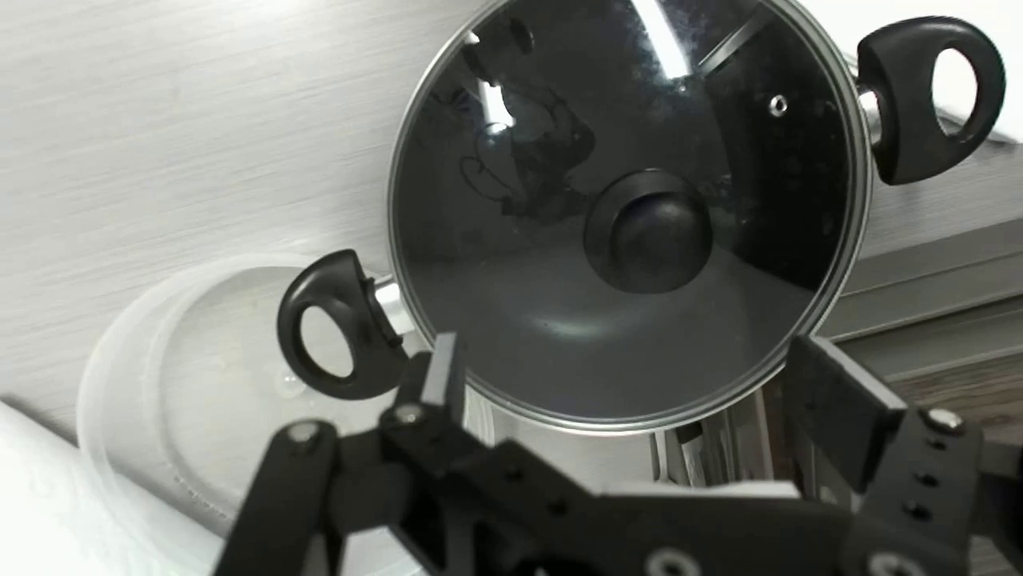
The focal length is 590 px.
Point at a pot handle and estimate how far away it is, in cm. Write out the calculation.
Location: (332, 286)
Opposite edges: (305, 269), (367, 398)
Span in the image = √((367 - 305)² + (398 - 269)²) = 143 px
True span ≈ 7.6 cm
Distance from the camera = focal length × true span / span in the image = 590 × 7.6 / 143 = 31.4 cm
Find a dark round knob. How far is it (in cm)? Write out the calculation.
Location: (648, 241)
Opposite edges: (585, 232), (711, 232)
Span in the image = 711 - 585 = 126 px
True span ≈ 5.6 cm
Distance from the camera = focal length × true span / span in the image = 590 × 5.6 / 126 = 26.2 cm
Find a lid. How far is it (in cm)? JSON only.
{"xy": [626, 210], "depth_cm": 26.0}
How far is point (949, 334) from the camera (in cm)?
34.6
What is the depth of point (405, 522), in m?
0.116
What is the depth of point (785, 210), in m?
0.306
